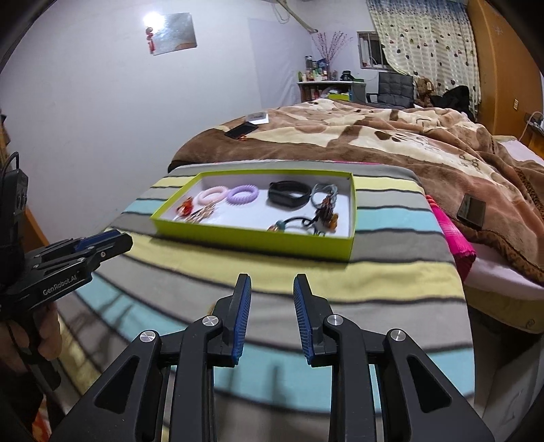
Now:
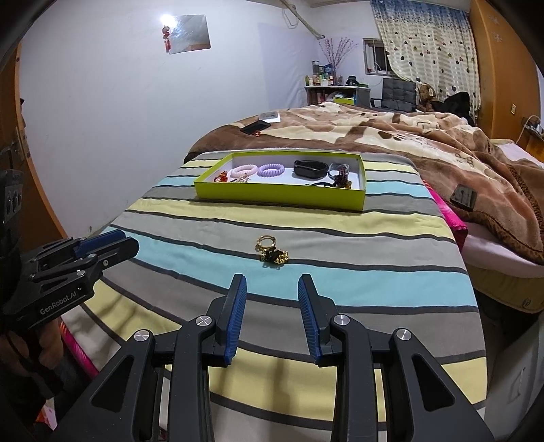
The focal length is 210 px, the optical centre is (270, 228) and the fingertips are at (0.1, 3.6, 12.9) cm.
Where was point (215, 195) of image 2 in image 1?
[175, 233]
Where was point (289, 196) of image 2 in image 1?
[255, 242]
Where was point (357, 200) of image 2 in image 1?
[341, 250]
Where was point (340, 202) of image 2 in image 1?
[320, 251]
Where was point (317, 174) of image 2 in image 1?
[295, 203]
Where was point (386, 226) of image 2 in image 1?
[378, 286]
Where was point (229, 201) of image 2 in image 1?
[190, 242]
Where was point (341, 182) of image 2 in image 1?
[323, 217]
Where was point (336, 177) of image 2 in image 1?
[318, 210]
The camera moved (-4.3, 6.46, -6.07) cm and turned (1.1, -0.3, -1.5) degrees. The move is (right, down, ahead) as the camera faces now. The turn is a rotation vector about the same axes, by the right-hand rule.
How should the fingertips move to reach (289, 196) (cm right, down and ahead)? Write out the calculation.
Match in image 1: (255, 242)
Lens distortion: small
With the camera's turn undone = (255, 242) rotated by (-1.1, 0.3, 1.5) degrees = (256, 246)
Parallax in y = 246 - 196 = 50 px
Pixels from centre = 246 - 228 = 18 px
Depth = (focal length * move down - pixels from centre * move ahead) / parallax = (210 * 6.46 - 18 * (-6.07)) / 50 = (1356.6 - (-109.26)) / 50 = 1465.86 / 50 = 29.3 cm
Right of the camera = (x - centre x) * depth / focal length = (289 - 270) * 29.3 / 210 = 2.7 cm
Down from the camera = (y - centre y) * depth / focal length = (196 - 228) * 29.3 / 210 = -4.5 cm
From the fingertips = (right, down, depth) - fingertips = (2.7, -4.5, 29.3) - (0.1, 3.6, 12.9) = (2.6, -8.1, 16.4) cm
Is that point where the fingertips would close? no
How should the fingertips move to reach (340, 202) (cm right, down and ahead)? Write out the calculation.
Match in image 1: (320, 251)
Lens distortion: small
With the camera's turn undone = (320, 251) rotated by (-1.1, 0.3, 1.5) degrees = (321, 256)
Parallax in y = 256 - 202 = 54 px
Pixels from centre = 256 - 228 = 28 px
Depth = (focal length * move down - pixels from centre * move ahead) / parallax = (210 * 6.46 - 28 * (-6.07)) / 54 = (1356.6 - (-169.96)) / 54 = 1526.56 / 54 = 28.3 cm
Right of the camera ~ 9.8 cm
Down from the camera ~ -3.6 cm
From the fingertips = (right, down, depth) - fingertips = (9.8, -3.6, 28.3) - (0.1, 3.6, 12.9) = (9.7, -7.2, 15.4) cm
Is that point where the fingertips would close? no
